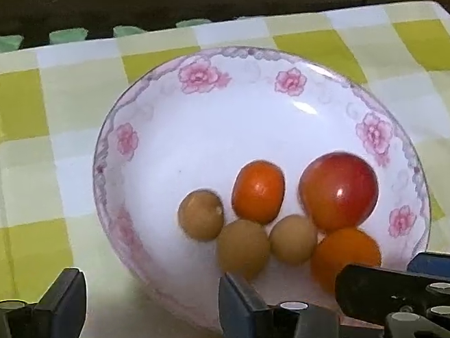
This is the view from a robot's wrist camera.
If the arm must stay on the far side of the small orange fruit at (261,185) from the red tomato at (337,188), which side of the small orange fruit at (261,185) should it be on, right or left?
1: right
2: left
2

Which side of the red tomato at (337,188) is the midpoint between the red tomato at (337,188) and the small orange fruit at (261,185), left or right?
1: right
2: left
2

